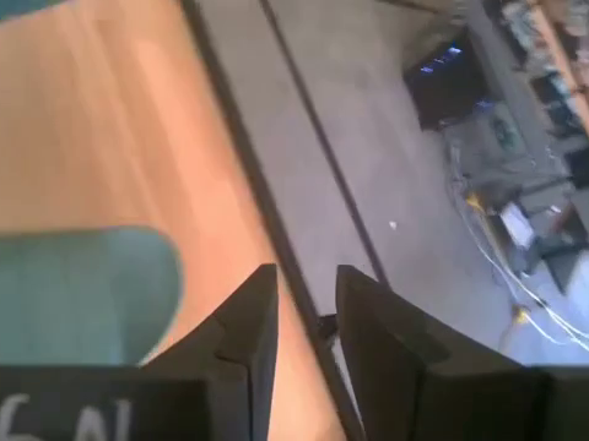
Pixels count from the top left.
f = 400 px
How much farther away does the spot at <545, 107> sit than the spot at <405, 344>? -> It's 108.7 inches deeper.
What depth does the camera see the spot at <125, 195> at? -> Around 18.4 inches.
From where this photo was taken, how far away is the spot at <422, 101>? -> About 111.2 inches from the camera.
